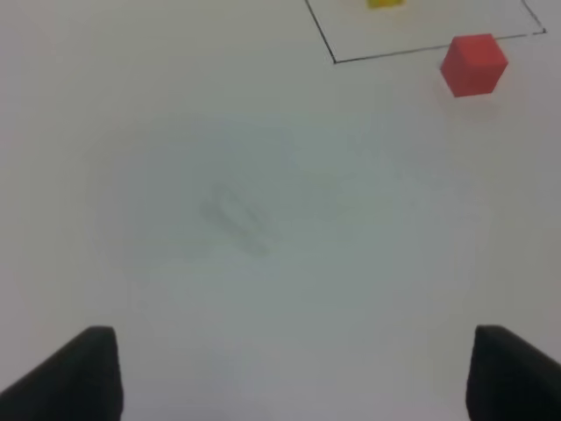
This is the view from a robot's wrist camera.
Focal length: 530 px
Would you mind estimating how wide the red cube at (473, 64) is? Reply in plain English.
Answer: That'd be about 0.057 m.
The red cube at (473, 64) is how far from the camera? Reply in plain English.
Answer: The red cube at (473, 64) sits about 0.437 m away.
